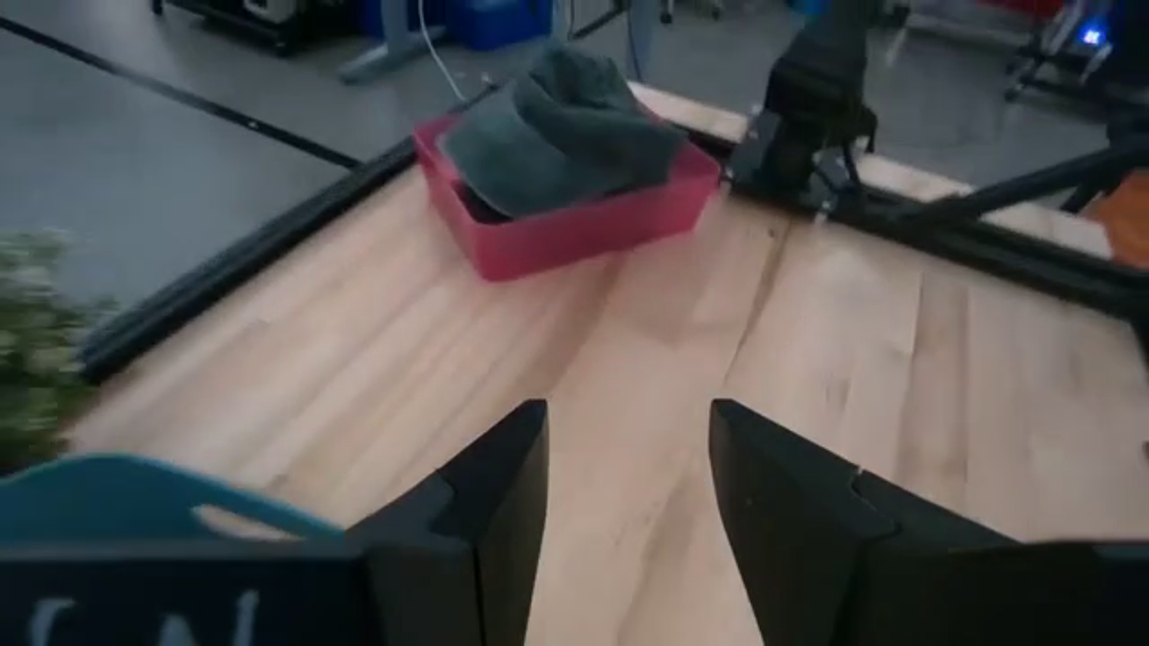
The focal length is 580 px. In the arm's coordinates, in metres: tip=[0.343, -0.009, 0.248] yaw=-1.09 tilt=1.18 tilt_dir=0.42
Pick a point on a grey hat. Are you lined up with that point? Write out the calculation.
Grey hat: pixel (559, 117)
Spot straight below the gripper: below the image
Gap right in the image ~ -0.012 m
Gap up in the image ~ 0.422 m
Image right, in the arm's axes = (cos(yaw), sin(yaw)) = (cos(-1.09), sin(-1.09)) = (0.462, -0.887)
Image up, in the arm's axes = (-sin(yaw), cos(yaw)) = (0.887, 0.462)
Move = gap right * image right + gap up * image up = -0.012 * (0.462, -0.887) + 0.422 * (0.887, 0.462) = (0.369, 0.206) m
Target = tip + move = (0.343, -0.009) + (0.369, 0.206) = (0.712, 0.197) m
Length of the move = sqrt(0.369**2 + 0.206**2) = 0.423 m
Lined up (within 0.02 m)? 0.423 >= 0.02, so no
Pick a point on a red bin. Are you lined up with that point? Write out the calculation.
Red bin: pixel (593, 226)
Spot straight below the gripper: below the image
Gap right in the image ~ 0.028 m
Gap up in the image ~ 0.382 m
Image right, in the arm's axes = (cos(yaw), sin(yaw)) = (cos(-1.09), sin(-1.09)) = (0.462, -0.887)
Image up, in the arm's axes = (-sin(yaw), cos(yaw)) = (0.887, 0.462)
Move = gap right * image right + gap up * image up = 0.028 * (0.462, -0.887) + 0.382 * (0.887, 0.462) = (0.352, 0.152) m
Target = tip + move = (0.343, -0.009) + (0.352, 0.152) = (0.695, 0.143) m
Length of the move = sqrt(0.352**2 + 0.152**2) = 0.383 m
Lined up (within 0.02 m)? 0.383 >= 0.02, so no
